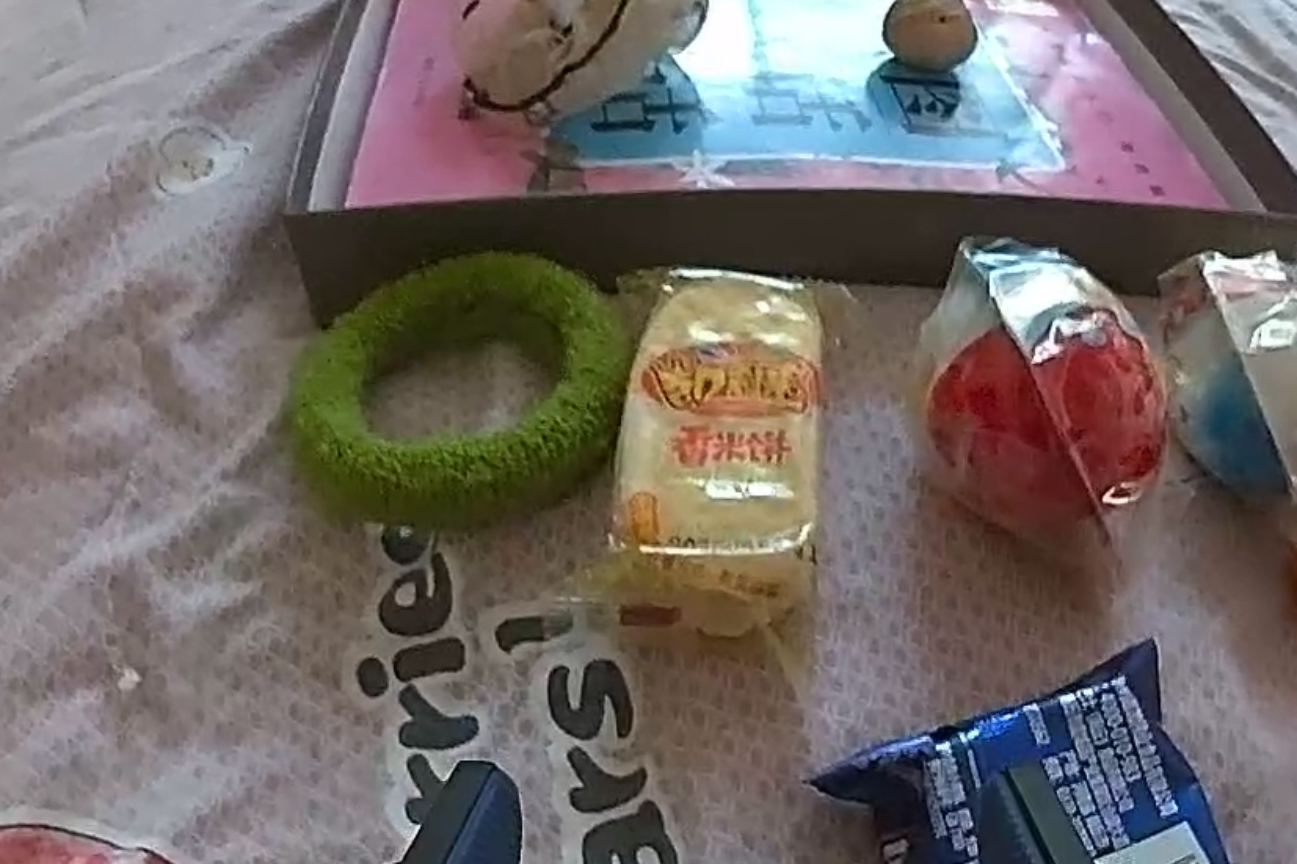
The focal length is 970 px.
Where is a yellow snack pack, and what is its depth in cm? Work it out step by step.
Position in the image: (720, 441)
Opposite edges: (618, 447), (823, 457)
Size in pixels = sqrt((823 - 618)^2 + (457 - 447)^2) = 205 px
Physical size ≈ 3.8 cm
Depth = focal length * physical size / size in pixels = 970 * 3.8 / 205 = 18.0 cm
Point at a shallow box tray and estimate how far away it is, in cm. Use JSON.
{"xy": [773, 226], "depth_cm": 22.9}
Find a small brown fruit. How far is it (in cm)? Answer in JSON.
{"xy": [929, 25], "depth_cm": 29.8}
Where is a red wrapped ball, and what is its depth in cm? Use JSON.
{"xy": [1040, 405], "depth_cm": 16.4}
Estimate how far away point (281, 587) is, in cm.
17.6
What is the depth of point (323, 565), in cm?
18.0
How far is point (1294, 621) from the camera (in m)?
0.201
